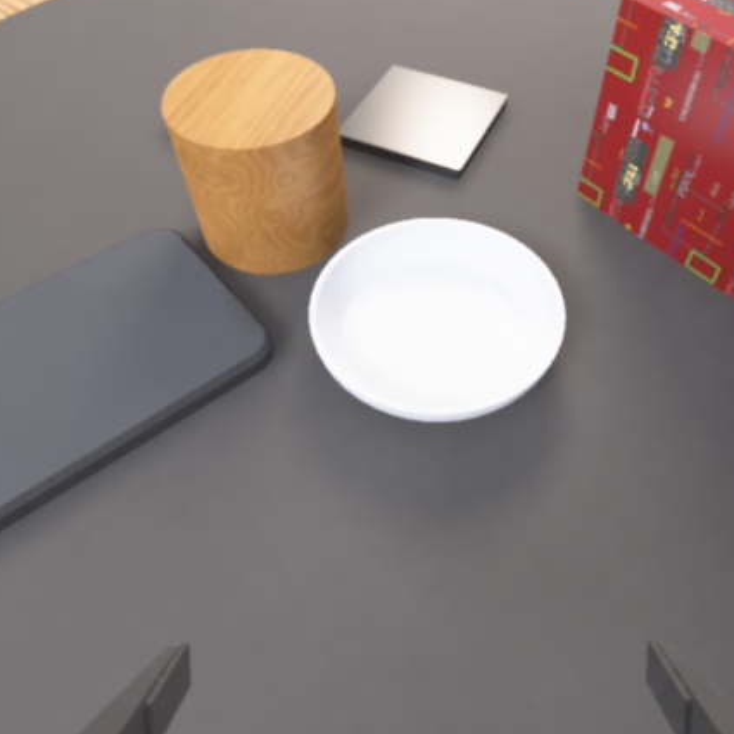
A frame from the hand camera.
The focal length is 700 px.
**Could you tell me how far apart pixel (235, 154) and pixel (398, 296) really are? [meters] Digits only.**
0.065

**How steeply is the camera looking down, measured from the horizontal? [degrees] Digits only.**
54

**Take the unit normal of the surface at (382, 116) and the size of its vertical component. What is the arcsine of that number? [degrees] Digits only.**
90

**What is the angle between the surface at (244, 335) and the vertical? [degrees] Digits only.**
90

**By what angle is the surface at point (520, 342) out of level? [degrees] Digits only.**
0

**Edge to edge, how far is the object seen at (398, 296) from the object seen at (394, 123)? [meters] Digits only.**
0.040

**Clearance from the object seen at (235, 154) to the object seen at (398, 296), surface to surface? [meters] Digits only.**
0.015

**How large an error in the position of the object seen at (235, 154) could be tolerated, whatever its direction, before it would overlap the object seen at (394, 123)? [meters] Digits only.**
0.023

